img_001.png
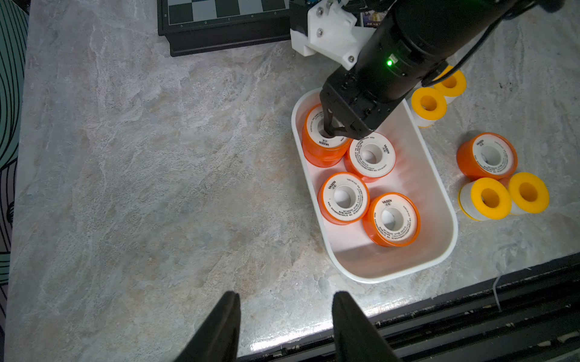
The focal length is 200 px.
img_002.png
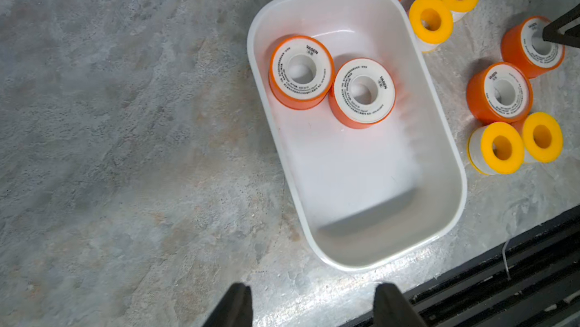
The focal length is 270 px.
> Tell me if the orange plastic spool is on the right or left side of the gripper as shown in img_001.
right
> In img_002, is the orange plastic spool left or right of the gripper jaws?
right
